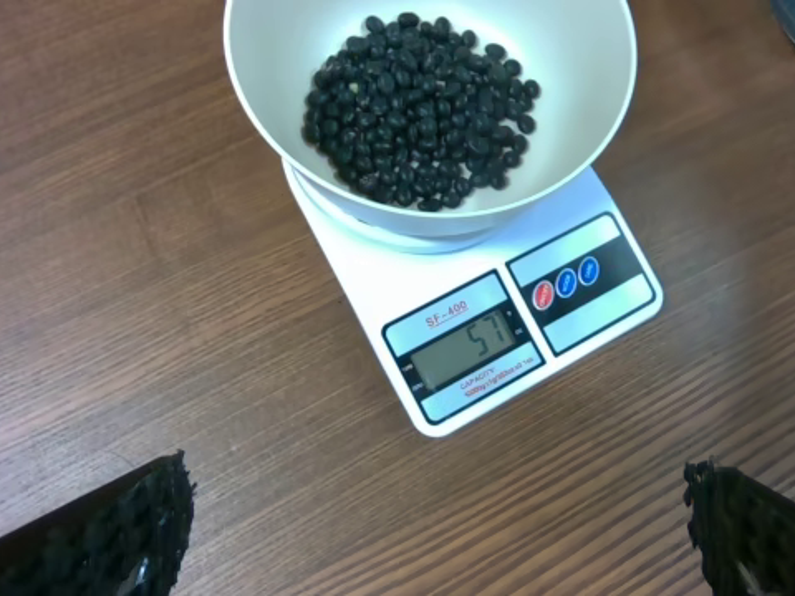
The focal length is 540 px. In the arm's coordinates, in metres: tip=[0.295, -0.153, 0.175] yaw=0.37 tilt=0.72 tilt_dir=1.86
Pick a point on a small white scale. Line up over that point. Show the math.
Small white scale: pixel (482, 313)
Spot straight below the gripper: (425, 459)
Error right in the image: about 0.027 m
Error up in the image: about 0.072 m
Image right, in the arm's axes = (cos(yaw), sin(yaw)) = (cos(0.37), sin(0.37)) = (0.932, 0.362)
Image up, in the arm's axes = (-sin(yaw), cos(yaw)) = (-0.362, 0.932)
Move = error right * image right + error up * image up = 0.027 * (0.932, 0.362) + 0.072 * (-0.362, 0.932) = (-0.001, 0.077) m
Goal = tip + move = (0.295, -0.153) + (-0.001, 0.077) = (0.294, -0.076) m
Distance to move = sqrt((-0.001)^2 + 0.077^2) = 0.077 m
Already lined up (within 0.02 m)? 0.077 >= 0.02, so no
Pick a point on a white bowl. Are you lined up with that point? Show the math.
White bowl: pixel (568, 38)
Spot straight below the gripper: (425, 459)
Error right in the image: about 0.065 m
Error up in the image: about 0.200 m
Image right, in the arm's axes = (cos(yaw), sin(yaw)) = (cos(0.37), sin(0.37)) = (0.932, 0.362)
Image up, in the arm's axes = (-sin(yaw), cos(yaw)) = (-0.362, 0.932)
Move = error right * image right + error up * image up = 0.065 * (0.932, 0.362) + 0.200 * (-0.362, 0.932) = (-0.012, 0.210) m
Goal = tip + move = (0.295, -0.153) + (-0.012, 0.210) = (0.283, 0.057) m
Distance to move = sqrt((-0.012)^2 + 0.210^2) = 0.210 m
Lined up (within 0.02 m)? 0.210 >= 0.02, so no
